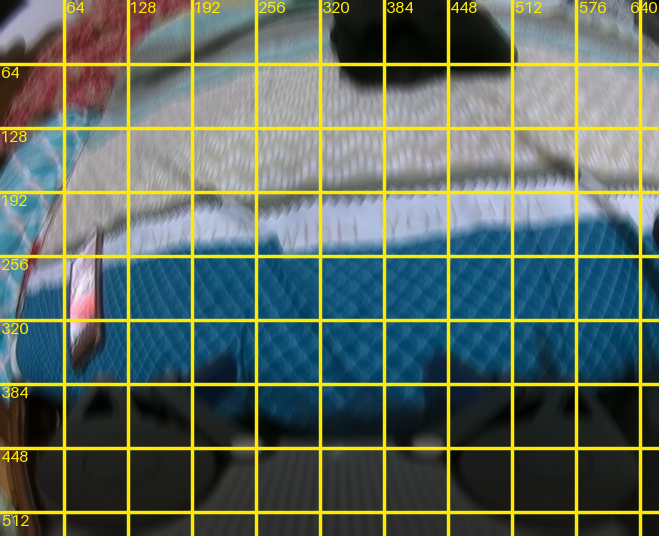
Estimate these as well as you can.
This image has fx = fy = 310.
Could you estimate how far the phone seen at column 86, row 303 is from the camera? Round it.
About 24 centimetres.
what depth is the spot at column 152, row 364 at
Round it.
About 20 centimetres.
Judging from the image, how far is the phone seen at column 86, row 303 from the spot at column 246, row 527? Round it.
About 33 centimetres.
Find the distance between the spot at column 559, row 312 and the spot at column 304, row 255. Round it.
About 18 centimetres.
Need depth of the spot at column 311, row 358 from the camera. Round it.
About 18 centimetres.
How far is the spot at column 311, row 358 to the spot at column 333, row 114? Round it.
About 23 centimetres.
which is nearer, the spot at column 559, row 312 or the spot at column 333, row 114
The spot at column 559, row 312.
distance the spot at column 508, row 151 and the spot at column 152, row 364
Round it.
About 33 centimetres.
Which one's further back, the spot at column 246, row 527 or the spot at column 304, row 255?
The spot at column 304, row 255.
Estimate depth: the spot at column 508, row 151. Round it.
About 21 centimetres.
